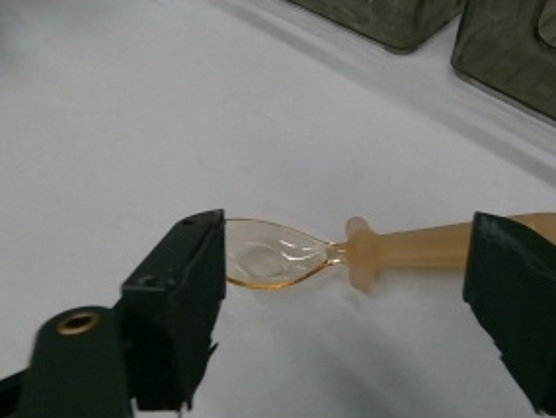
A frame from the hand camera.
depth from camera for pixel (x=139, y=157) around 20.0 centimetres
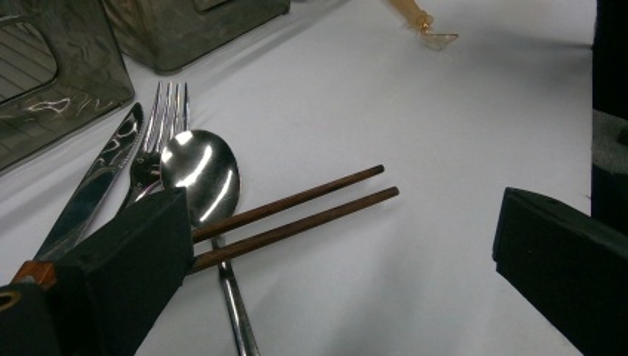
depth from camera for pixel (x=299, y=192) around 16.8 centimetres
